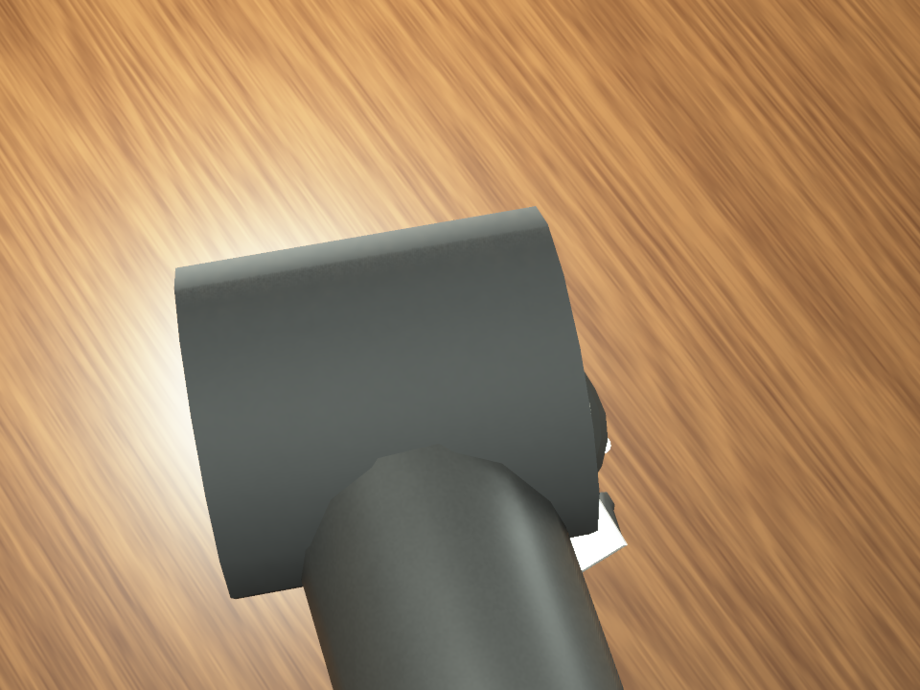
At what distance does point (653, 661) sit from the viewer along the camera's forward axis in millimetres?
893

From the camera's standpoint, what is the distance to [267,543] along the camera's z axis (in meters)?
0.34

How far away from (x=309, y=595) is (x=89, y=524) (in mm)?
584

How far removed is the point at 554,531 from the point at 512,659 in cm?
2.9

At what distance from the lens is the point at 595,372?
942mm

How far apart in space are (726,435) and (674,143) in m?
0.15

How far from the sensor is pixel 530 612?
329mm

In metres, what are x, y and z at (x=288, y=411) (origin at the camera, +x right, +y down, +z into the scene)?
(-0.029, 0.011, 0.337)

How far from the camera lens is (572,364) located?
340 millimetres

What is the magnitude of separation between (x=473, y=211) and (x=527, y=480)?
2.080ft

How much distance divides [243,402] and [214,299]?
0.02m

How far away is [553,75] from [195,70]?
17.8 cm

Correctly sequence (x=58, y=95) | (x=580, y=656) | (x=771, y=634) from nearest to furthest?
1. (x=580, y=656)
2. (x=771, y=634)
3. (x=58, y=95)

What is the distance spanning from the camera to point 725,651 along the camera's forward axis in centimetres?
89.4

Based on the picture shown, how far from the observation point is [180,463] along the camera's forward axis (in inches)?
36.46

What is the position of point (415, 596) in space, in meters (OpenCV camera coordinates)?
(-0.007, 0.041, 0.328)

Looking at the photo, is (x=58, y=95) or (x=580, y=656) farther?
(x=58, y=95)

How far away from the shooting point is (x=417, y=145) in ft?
3.23

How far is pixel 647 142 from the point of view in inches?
38.83

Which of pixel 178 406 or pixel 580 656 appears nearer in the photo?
pixel 580 656

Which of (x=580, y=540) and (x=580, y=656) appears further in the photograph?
(x=580, y=540)

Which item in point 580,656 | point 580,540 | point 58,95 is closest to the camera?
point 580,656

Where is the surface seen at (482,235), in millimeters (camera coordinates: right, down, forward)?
(4, -19, 354)
